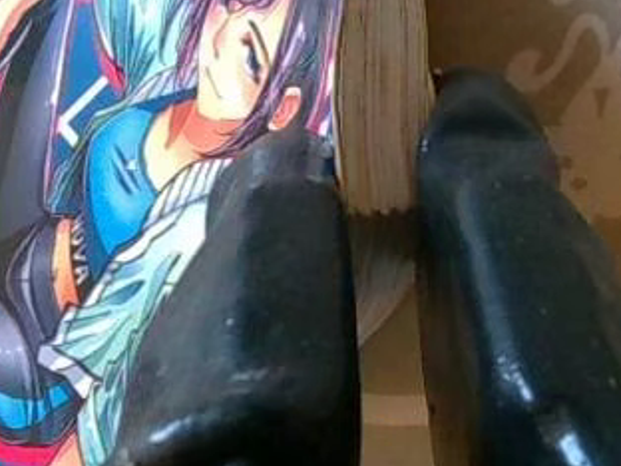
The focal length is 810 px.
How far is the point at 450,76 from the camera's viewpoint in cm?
9.9

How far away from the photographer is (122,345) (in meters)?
0.14

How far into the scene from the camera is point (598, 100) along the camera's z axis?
4.08 inches

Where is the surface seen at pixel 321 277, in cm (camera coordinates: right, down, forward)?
(0.1, 0.4, 6.4)

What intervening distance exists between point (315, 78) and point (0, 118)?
0.348 ft

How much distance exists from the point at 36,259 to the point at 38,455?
0.04 metres

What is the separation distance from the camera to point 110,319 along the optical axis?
0.482 feet

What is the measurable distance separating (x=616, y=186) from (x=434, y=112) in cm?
2.9

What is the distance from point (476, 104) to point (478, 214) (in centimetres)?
2.5

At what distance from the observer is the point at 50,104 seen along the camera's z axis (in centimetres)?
16.8

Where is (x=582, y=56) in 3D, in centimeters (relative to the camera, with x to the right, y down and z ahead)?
(3.7, -2.4, 10.5)

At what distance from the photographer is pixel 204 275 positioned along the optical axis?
6.6 cm

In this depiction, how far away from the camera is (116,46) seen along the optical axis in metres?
0.15

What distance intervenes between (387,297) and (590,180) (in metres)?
0.03

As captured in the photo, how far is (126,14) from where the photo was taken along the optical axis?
0.501ft

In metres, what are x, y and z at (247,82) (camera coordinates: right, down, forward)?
(-0.010, -0.023, 0.123)

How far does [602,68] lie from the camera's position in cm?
10.3

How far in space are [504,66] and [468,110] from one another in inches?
0.97
